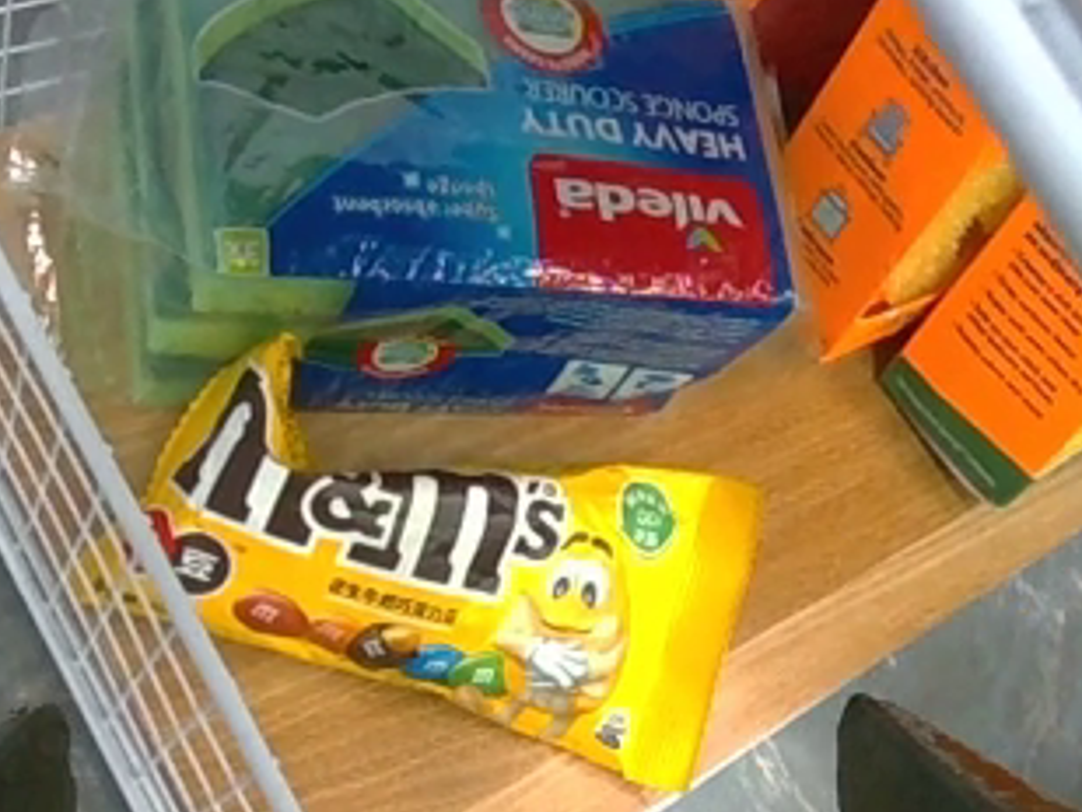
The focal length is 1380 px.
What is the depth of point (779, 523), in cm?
33.7
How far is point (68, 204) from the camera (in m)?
0.254
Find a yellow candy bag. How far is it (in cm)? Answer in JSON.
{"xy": [562, 603], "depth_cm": 27.0}
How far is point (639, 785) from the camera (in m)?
0.298
